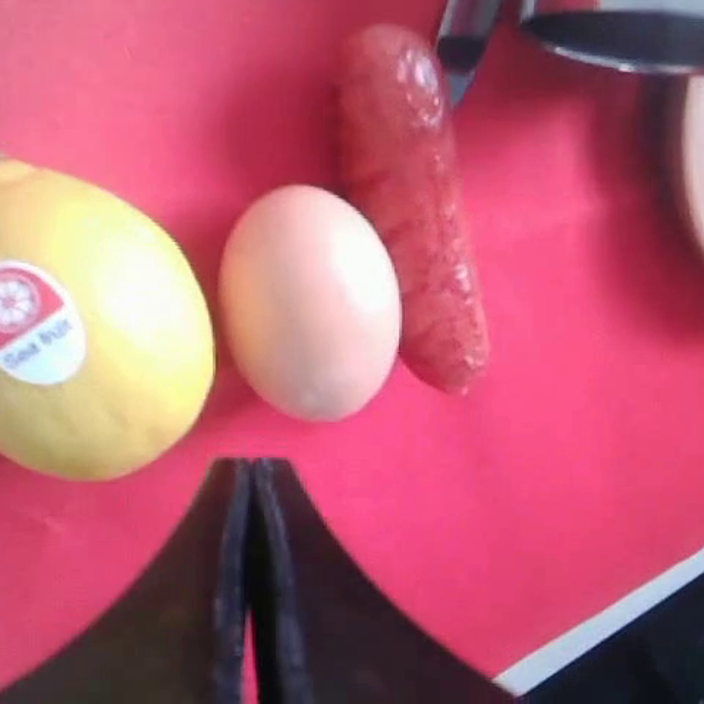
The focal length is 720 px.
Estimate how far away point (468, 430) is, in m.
0.22
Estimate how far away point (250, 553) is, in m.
0.10
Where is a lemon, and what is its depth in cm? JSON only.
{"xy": [62, 323], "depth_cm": 12.4}
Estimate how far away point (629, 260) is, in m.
0.23
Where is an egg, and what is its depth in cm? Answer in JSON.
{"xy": [308, 299], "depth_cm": 15.4}
